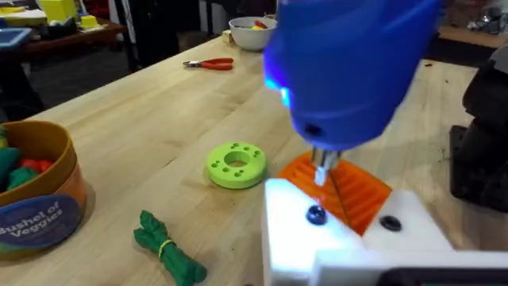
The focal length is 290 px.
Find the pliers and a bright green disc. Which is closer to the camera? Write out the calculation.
Pliers: at (216, 63), depth ≈ 77.1 cm
Bright green disc: at (236, 159), depth ≈ 44.2 cm
Compare the depths: 44.2 < 77.1
Closer to the camera: bright green disc
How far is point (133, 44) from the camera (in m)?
2.826
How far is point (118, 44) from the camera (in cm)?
366.5
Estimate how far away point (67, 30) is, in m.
1.307
